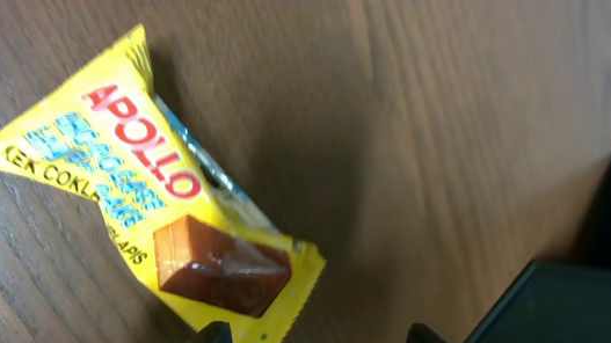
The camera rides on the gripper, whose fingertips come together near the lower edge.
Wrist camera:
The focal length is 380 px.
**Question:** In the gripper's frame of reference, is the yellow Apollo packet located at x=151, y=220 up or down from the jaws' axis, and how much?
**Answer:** up 2.1 cm

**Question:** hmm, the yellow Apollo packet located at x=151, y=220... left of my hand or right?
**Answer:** left

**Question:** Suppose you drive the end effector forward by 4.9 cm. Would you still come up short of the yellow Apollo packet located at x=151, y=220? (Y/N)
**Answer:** N

